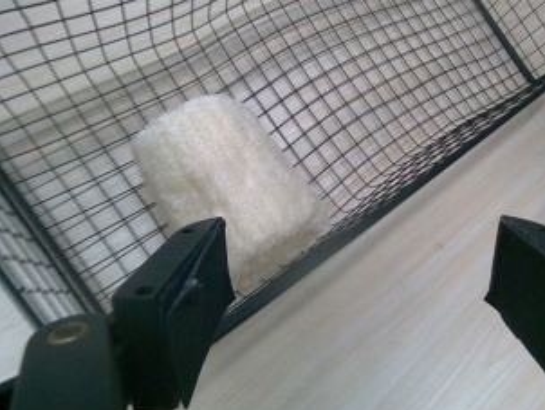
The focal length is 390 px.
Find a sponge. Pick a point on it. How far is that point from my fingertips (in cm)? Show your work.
Where the fingertips would meet: pixel (356, 242), depth ≈ 11.4 cm
Sponge: pixel (217, 170), depth ≈ 16.1 cm
Ahead = object depth − fingertip depth = 16.1 − 11.4 = 4.7 cm
Right of the fingertips ≈ -5.3 cm
Down from the fingertips ≈ -2.6 cm
Total distance = √(ahead² + right² + down²) = √(4.7² + (-5.3)² + (-2.6)²) = 7.5 cm
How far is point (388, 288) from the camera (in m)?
0.24
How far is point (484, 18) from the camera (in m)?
0.33
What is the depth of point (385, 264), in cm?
24.6
